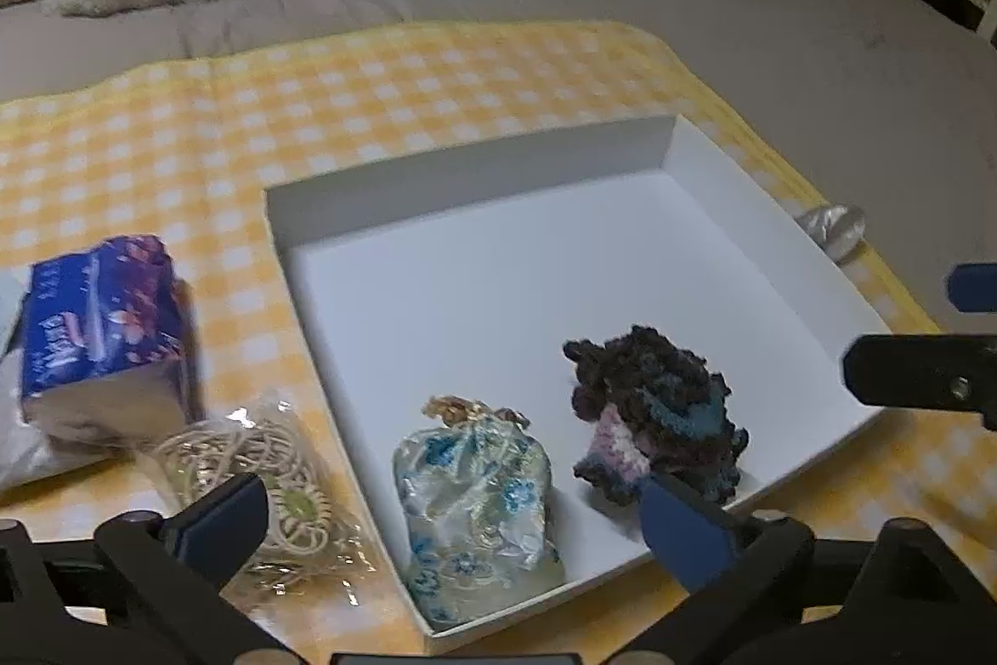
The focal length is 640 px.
To correct an aim that landed on the floral fabric pouch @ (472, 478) when the blue tissue pack was the target, which way in the image should it move, left or right?
a) right
b) left
Answer: b) left
Tapping the blue tissue pack on its right side as the camera sees it: will that move the blue tissue pack away from the floral fabric pouch?
a) no
b) yes
Answer: b) yes
Suppose the image were accidentally flipped top-to-bottom. On which side of centre would the yellow checked cloth @ (174, 148) then be, right or left?
a) left
b) right
Answer: a) left
